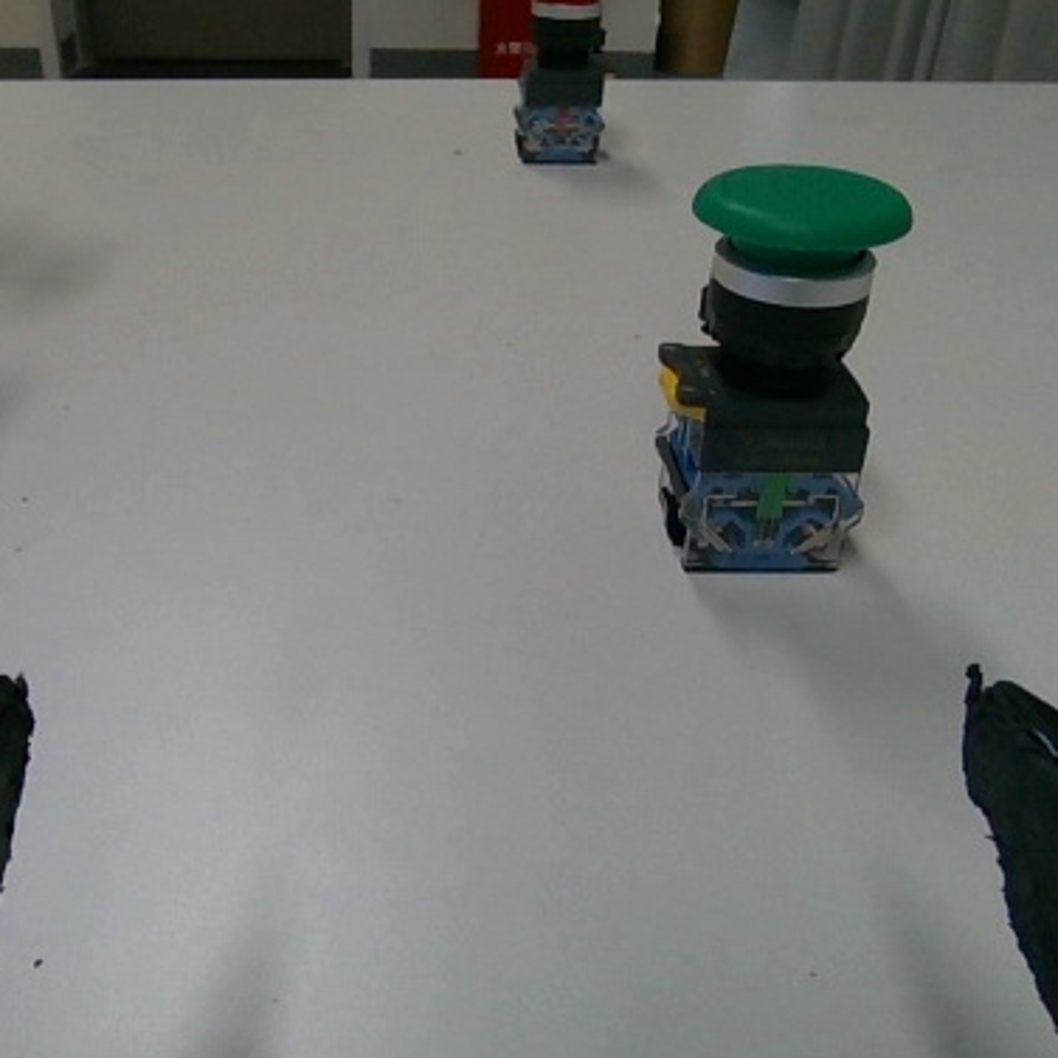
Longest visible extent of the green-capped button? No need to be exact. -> 4 cm.
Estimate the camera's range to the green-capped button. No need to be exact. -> 20 cm.
